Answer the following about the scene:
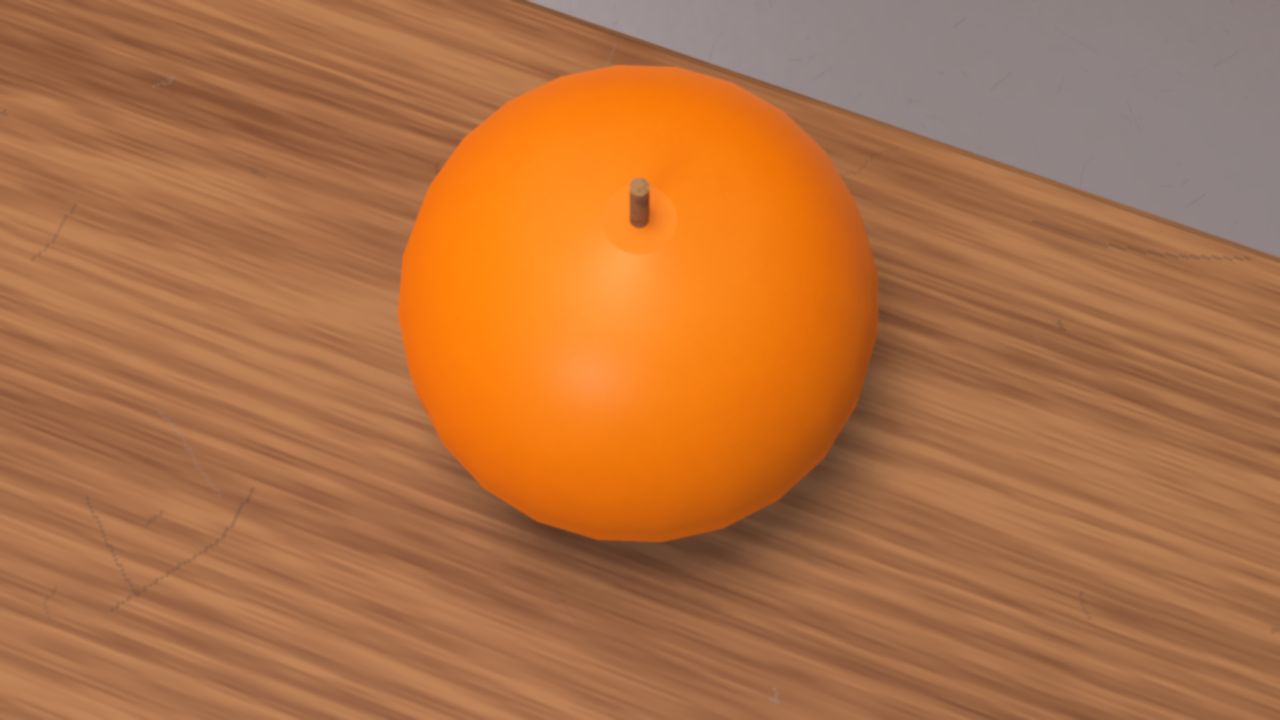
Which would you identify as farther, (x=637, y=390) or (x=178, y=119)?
(x=178, y=119)

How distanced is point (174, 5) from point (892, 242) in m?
0.124

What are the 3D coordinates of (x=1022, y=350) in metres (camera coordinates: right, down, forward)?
(0.059, -0.001, 0.318)

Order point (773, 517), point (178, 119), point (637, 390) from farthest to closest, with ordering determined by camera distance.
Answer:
1. point (178, 119)
2. point (773, 517)
3. point (637, 390)

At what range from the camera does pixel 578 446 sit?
262 mm

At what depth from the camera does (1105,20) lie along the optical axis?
1021 millimetres

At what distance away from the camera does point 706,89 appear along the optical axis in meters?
0.274

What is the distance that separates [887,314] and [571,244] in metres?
0.078

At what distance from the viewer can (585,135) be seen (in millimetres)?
265

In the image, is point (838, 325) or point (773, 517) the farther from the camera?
point (773, 517)

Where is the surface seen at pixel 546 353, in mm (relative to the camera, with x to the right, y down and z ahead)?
(-12, -1, 258)

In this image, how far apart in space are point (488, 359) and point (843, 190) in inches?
2.14

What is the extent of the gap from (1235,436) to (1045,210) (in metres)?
0.046

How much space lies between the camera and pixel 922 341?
1.046ft

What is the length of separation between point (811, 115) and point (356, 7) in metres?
0.077

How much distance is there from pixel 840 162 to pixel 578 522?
0.086 meters

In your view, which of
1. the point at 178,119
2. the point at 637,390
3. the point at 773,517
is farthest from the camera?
the point at 178,119

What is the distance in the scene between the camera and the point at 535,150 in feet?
0.872

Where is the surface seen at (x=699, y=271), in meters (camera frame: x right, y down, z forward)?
(0.007, -0.011, 0.258)

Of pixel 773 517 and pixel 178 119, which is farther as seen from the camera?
pixel 178 119

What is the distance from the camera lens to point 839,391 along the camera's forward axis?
0.272m

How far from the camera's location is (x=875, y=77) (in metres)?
1.010

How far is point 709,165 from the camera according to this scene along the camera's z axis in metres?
0.263
